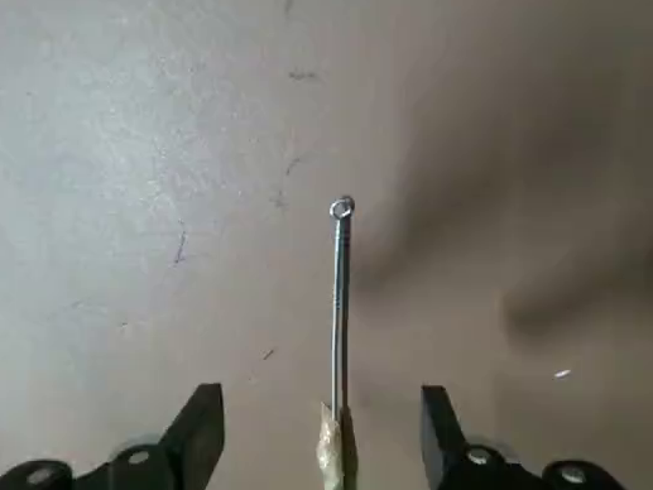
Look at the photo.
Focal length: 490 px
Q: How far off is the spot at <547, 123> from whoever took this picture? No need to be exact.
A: 12 cm
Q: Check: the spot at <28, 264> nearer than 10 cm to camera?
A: No
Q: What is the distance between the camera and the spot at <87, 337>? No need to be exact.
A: 23 cm
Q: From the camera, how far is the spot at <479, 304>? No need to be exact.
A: 16 cm
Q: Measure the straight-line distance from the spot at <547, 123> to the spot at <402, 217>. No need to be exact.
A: 5 cm
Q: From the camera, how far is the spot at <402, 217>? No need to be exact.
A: 15 cm
